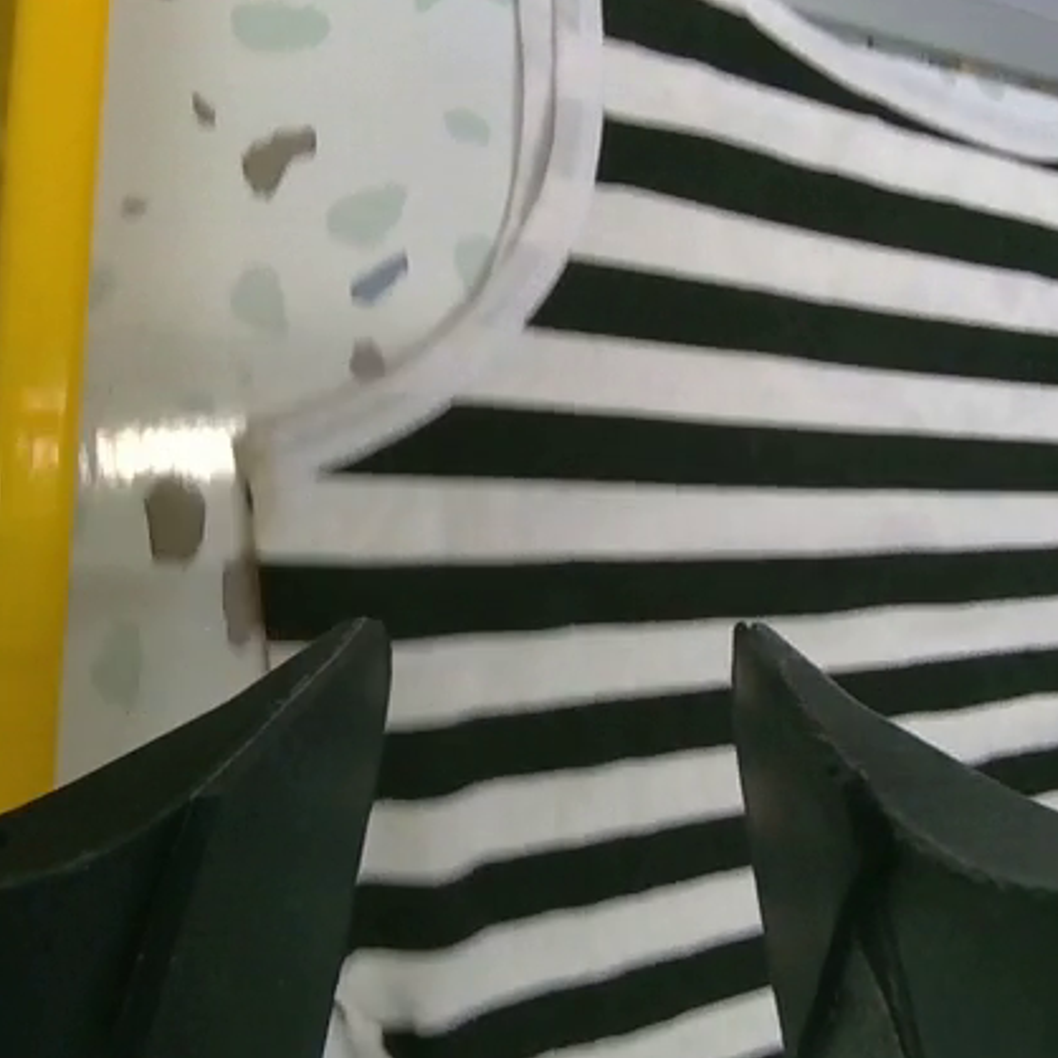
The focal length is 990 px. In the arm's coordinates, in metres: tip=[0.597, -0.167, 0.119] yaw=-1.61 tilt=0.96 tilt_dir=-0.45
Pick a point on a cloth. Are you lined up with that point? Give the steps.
Cloth: at (816, 348)
Spot straight below the gripper: (371, 583)
Gap right in the image ≈ 0.136 m
Gap up in the image ≈ 0.064 m
Image right, in the arm's axes = (cos(yaw), sin(yaw)) = (cos(-1.61), sin(-1.61)) = (-0.039, -0.999)
Image up, in the arm's axes = (-sin(yaw), cos(yaw)) = (0.999, -0.039)
Move = gap right × image right + gap up × image up = 0.136 × (-0.039, -0.999) + 0.064 × (0.999, -0.039) = (0.059, -0.138) m
Target = tip + move = (0.597, -0.167) + (0.059, -0.138) = (0.656, -0.305) m
Length of the move = √(0.059² + (-0.138)²) = 0.150 m
Lined up (within 0.02 m)? 0.150 ≥ 0.02, so no
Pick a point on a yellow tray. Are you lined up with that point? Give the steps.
Yellow tray: at (13, 267)
Spot straight below the gripper: (371, 583)
Gap right in the image ≈ -0.071 m
Gap up in the image ≈ 0.054 m
Image right, in the arm's axes = (cos(yaw), sin(yaw)) = (cos(-1.61), sin(-1.61)) = (-0.039, -0.999)
Image up, in the arm's axes = (-sin(yaw), cos(yaw)) = (0.999, -0.039)
Move = gap right × image right + gap up × image up = -0.071 × (-0.039, -0.999) + 0.054 × (0.999, -0.039) = (0.057, 0.069) m
Target = tip + move = (0.597, -0.167) + (0.057, 0.069) = (0.654, -0.098) m
Length of the move = √(0.057² + 0.069²) = 0.089 m
Lined up (within 0.02 m)? 0.089 ≥ 0.02, so no
